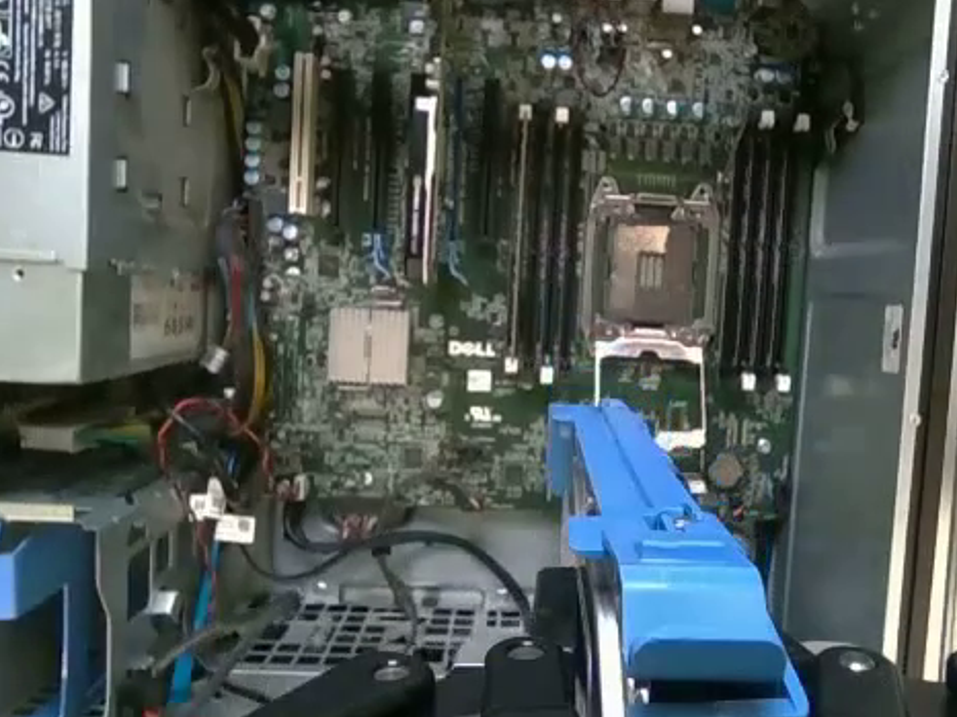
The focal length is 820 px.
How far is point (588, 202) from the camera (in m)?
0.469
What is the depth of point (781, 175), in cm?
47.7
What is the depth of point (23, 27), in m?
0.303
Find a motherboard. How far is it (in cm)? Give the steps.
Pixel: (534, 206)
Opposite edges: (260, 243), (802, 258)
Apparent size = sqrt((802 - 260)^2 + (258 - 243)^2) = 542 px
True size: about 31.1 cm
Distance = focal length * true size / apparent size = 820 * 31.1 / 542 = 47.1 cm
